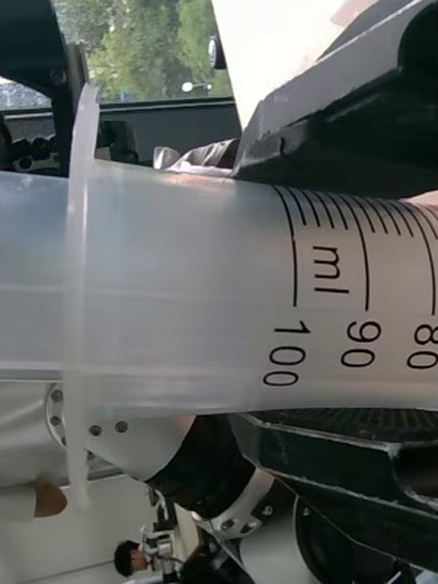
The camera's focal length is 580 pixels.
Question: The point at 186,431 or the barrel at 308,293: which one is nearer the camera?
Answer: Going with the barrel at 308,293.

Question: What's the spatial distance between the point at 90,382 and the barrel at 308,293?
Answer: About 1.2 inches apart.

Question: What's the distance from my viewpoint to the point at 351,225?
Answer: It's roughly 3.2 inches from the lens.

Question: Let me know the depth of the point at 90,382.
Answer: About 2.8 inches from the camera.

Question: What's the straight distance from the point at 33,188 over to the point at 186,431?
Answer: Roughly 7.8 inches.

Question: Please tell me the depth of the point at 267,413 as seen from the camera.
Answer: 3.3 inches.

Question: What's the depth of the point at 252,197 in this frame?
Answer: About 3.1 inches from the camera.

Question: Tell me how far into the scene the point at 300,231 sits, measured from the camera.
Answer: About 3.0 inches from the camera.

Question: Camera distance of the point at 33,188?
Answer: Around 3.0 inches.

